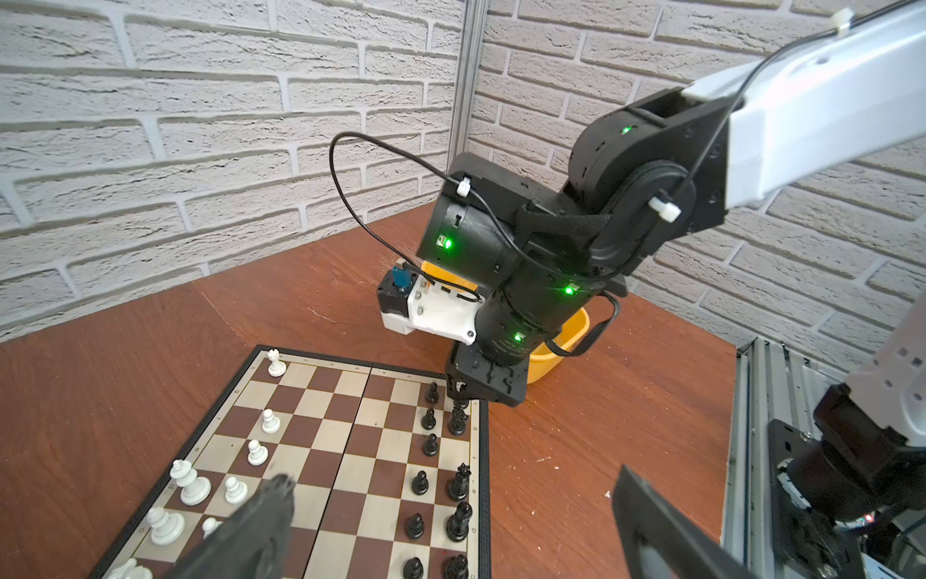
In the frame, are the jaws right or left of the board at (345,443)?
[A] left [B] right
B
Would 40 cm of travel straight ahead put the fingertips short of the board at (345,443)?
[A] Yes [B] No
B
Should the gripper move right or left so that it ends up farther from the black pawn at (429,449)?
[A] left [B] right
B
